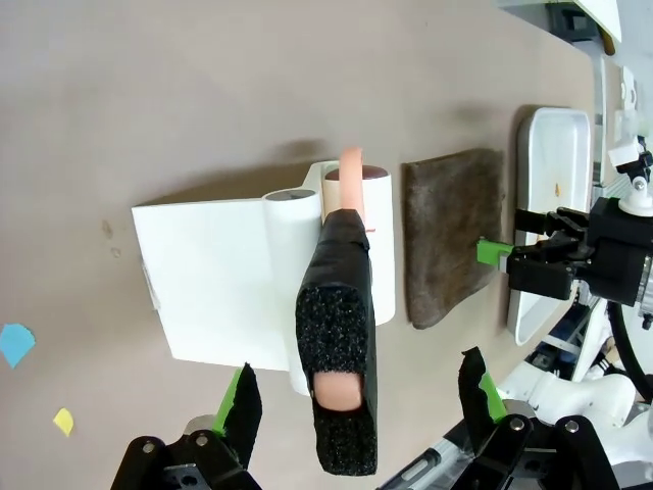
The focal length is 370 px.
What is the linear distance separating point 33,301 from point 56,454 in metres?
0.121

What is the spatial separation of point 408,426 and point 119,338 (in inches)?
14.50

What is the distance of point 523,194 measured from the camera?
42.3 centimetres

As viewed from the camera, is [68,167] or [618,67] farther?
[618,67]

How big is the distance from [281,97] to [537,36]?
436mm

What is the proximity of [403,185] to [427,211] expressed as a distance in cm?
3.4

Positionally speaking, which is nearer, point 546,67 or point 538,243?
point 538,243

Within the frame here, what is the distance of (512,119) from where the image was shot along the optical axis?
0.404 metres

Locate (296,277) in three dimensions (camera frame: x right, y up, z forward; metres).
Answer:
(-0.014, -0.012, 0.165)

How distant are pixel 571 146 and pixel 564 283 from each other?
0.435 metres

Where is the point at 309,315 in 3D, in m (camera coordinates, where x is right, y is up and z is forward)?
(-0.005, -0.018, 0.102)

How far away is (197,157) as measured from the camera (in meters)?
0.207

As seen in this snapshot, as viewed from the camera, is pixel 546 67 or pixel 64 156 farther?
pixel 546 67

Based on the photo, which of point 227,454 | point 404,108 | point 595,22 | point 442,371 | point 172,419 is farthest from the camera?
point 595,22

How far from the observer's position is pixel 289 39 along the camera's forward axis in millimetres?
218

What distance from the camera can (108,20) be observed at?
0.495ft

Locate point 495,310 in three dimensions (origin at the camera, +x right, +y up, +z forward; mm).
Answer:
(240, -86, 488)

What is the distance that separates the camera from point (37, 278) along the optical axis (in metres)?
0.164

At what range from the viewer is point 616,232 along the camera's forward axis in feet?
0.800

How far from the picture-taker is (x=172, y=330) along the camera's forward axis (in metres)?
0.215

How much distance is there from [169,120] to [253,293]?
4.32 inches

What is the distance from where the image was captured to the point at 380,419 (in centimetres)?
38.7

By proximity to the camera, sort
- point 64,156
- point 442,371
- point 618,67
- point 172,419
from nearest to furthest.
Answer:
point 64,156, point 172,419, point 442,371, point 618,67
